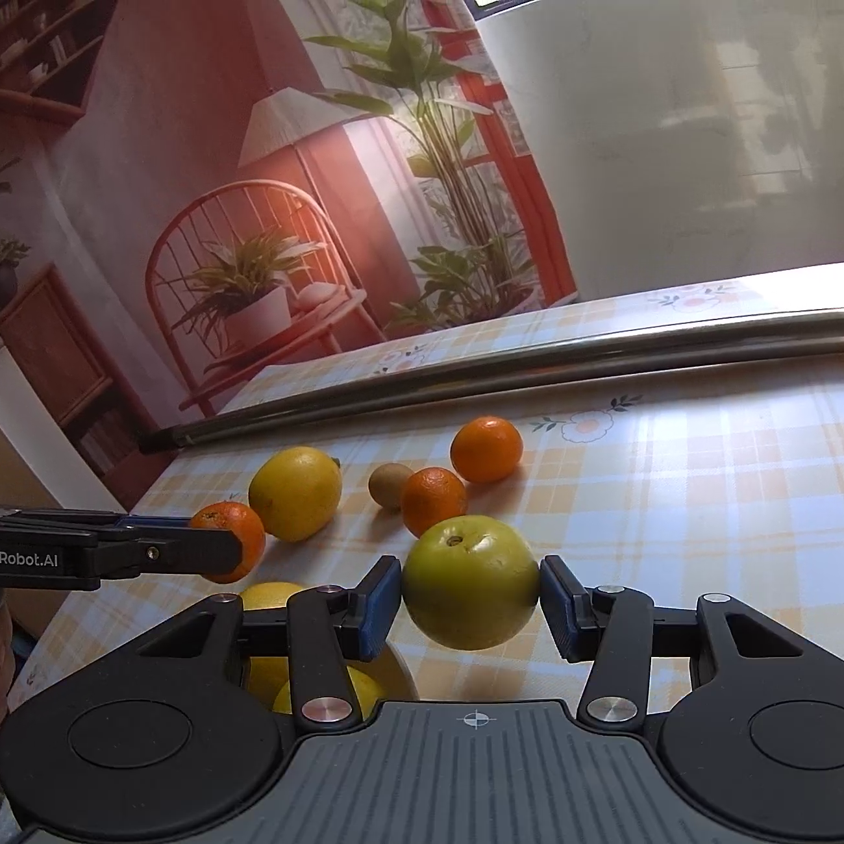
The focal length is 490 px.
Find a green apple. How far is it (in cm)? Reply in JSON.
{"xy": [469, 572], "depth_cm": 13.1}
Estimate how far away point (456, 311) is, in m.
1.075
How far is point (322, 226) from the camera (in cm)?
87.6
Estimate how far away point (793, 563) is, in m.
0.159
